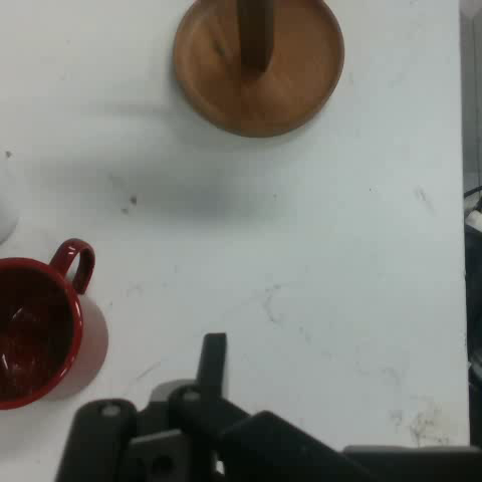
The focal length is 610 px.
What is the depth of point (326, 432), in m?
0.488
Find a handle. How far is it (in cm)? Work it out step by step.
Position in the image: (262, 20)
Edges: (240, 36), (273, 36)
Size in pixels = 273 - 240 = 33 px
Physical size ≈ 2.8 cm
Depth = focal length × physical size / size in pixels = 610 × 2.8 / 33 = 51.8 cm
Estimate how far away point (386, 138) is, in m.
0.552
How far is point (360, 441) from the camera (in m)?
0.485
